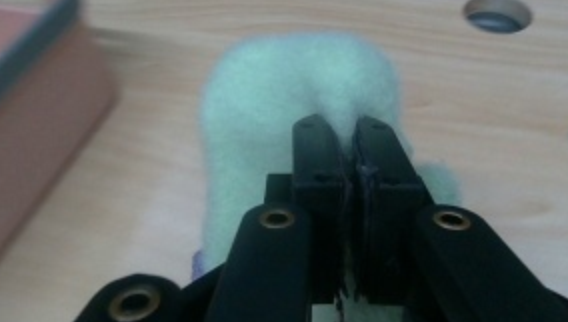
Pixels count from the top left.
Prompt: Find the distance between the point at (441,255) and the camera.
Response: About 0.063 m

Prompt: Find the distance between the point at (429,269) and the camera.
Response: About 0.066 m

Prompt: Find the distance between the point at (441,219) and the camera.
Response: About 0.072 m

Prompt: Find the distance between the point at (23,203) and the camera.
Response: About 0.254 m

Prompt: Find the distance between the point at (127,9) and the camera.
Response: About 0.380 m

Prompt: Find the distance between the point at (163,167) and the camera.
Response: About 0.274 m

